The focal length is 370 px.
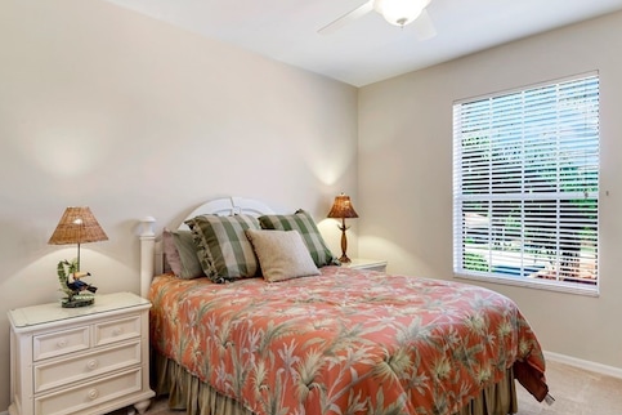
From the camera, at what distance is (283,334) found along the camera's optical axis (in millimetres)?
1560

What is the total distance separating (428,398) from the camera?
58.9 inches

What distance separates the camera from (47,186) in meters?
2.32

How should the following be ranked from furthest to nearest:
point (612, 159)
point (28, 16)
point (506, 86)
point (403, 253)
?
point (403, 253), point (506, 86), point (612, 159), point (28, 16)

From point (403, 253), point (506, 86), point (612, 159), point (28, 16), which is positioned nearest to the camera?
point (28, 16)

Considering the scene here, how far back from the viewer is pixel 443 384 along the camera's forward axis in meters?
1.59

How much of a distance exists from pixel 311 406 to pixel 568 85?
318 cm

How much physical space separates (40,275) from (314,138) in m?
2.72

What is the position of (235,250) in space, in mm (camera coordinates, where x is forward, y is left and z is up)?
(2599, 532, -303)

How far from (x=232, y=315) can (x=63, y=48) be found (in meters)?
2.07

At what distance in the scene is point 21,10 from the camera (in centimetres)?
226

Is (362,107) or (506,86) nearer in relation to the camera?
(506,86)

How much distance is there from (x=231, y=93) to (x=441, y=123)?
2076 mm

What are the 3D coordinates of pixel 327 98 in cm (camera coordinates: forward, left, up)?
(419, -18, 121)

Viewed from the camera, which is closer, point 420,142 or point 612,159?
point 612,159

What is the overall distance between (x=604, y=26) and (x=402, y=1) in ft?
6.63

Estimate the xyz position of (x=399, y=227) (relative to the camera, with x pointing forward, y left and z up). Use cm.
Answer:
(409, -97, -22)

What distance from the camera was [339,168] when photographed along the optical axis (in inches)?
170

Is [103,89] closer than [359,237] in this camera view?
Yes

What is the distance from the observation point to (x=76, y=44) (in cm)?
247

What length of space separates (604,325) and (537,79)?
202cm

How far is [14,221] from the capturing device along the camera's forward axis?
2.20m

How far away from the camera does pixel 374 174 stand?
4.35 metres
